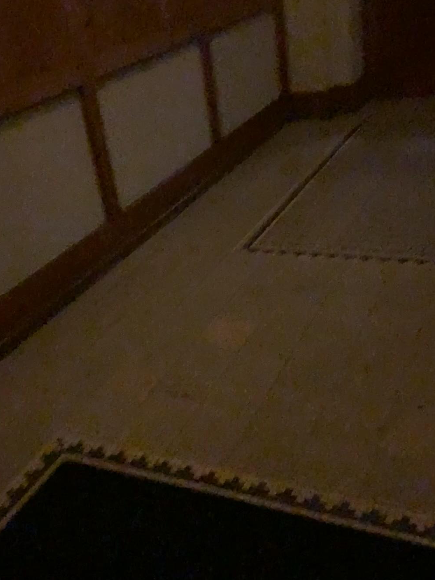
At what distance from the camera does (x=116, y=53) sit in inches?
131

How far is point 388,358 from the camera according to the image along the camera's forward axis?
8.01 feet

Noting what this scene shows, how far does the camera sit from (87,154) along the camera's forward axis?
322cm

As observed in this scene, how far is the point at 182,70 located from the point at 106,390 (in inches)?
86.5

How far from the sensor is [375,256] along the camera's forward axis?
10.3 ft

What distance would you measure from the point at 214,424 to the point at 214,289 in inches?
35.6

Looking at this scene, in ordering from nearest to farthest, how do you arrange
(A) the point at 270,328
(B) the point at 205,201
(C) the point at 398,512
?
(C) the point at 398,512 < (A) the point at 270,328 < (B) the point at 205,201

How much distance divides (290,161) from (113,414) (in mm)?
2580

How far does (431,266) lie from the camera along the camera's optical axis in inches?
117

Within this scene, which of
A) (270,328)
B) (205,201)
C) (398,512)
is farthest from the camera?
(205,201)

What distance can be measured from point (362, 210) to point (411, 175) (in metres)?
0.58

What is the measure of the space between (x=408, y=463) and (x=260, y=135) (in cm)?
338

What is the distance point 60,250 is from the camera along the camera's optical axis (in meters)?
3.13

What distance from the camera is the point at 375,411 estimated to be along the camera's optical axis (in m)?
2.20

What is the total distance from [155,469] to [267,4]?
3.88 meters

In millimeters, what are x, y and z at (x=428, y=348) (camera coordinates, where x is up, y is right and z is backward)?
(-205, 739, -2465)

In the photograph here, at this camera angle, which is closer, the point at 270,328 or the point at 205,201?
the point at 270,328

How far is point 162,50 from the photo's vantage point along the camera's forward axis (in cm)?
371

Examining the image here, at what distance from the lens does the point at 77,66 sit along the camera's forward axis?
3062 mm

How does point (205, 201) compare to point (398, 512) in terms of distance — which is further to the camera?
point (205, 201)

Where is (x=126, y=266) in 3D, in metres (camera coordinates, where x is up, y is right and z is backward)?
(0.11, -0.44, -3.34)

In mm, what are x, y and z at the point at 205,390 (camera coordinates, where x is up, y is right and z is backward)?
(-345, -43, -2395)
